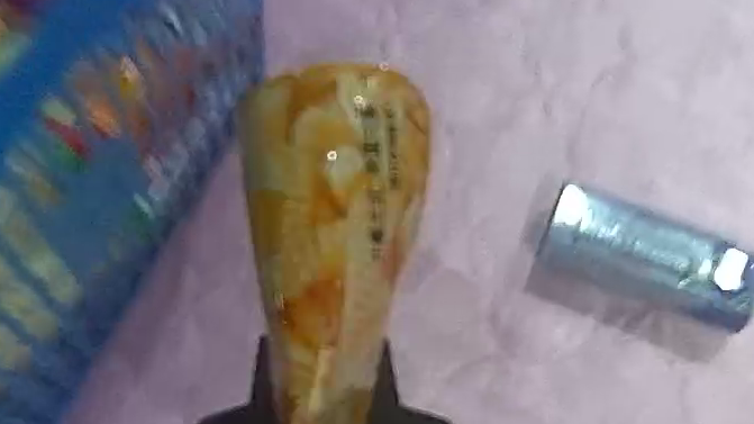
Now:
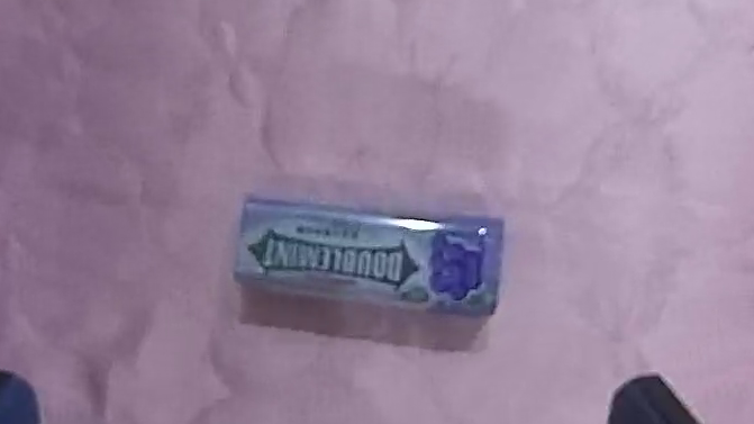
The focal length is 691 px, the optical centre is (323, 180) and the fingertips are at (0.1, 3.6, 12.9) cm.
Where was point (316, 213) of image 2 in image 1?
[623, 207]
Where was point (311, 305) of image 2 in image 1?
[592, 290]
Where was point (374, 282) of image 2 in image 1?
[663, 270]
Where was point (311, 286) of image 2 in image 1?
[609, 262]
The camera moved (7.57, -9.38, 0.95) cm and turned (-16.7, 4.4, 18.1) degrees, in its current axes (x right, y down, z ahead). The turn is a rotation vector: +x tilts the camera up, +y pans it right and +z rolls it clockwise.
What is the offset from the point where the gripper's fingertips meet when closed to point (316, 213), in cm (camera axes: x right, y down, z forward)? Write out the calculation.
Match in image 1: (623, 207)
Lens distortion: significant, but it mostly cancels in the depth
Corrected for the turn = (623, 207) rotated by (16.7, -4.4, -18.1) degrees = (537, -83)
Parallax in y = -83 - 213 = -296 px
Pixels from centre = -83 - 180 = -263 px
Depth = (focal length * move down - pixels from centre * move ahead) / parallax = (691 * (-9.38) - (-263) * 0.95) / (-296) = (-6481.58 - (-249.85)) / (-296) = -6231.73 / (-296) = 21.1 cm
Right of the camera = (x - centre x) * depth / focal length = (316 - 323) * 21.1 / 691 = -0.2 cm
Down from the camera = (y - centre y) * depth / focal length = (213 - 180) * 21.1 / 691 = 1.0 cm
Offset = (right, down, depth) - fingertips = (-0.2, 1.0, 21.1) - (0.1, 3.6, 12.9) = (-0.3, -2.6, 8.2) cm
Would closing now pinch that exact spot? no
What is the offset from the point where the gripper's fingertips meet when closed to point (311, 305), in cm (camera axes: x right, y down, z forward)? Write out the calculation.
Match in image 1: (592, 290)
Lens distortion: significant, but it mostly cancels in the depth
Corrected for the turn = (592, 290) rotated by (16.7, -4.4, -18.1) degrees = (525, 10)
Parallax in y = 10 - 305 = -295 px
Pixels from centre = 10 - 180 = -170 px
Depth = (focal length * move down - pixels from centre * move ahead) / parallax = (691 * (-9.38) - (-170) * 0.95) / (-295) = (-6481.58 - (-161.5)) / (-295) = -6320.08 / (-295) = 21.4 cm
Right of the camera = (x - centre x) * depth / focal length = (311 - 323) * 21.4 / 691 = -0.4 cm
Down from the camera = (y - centre y) * depth / focal length = (305 - 180) * 21.4 / 691 = 3.9 cm
Offset = (right, down, depth) - fingertips = (-0.4, 3.9, 21.4) - (0.1, 3.6, 12.9) = (-0.5, 0.3, 8.5) cm
Would closing now pinch that exact spot? no
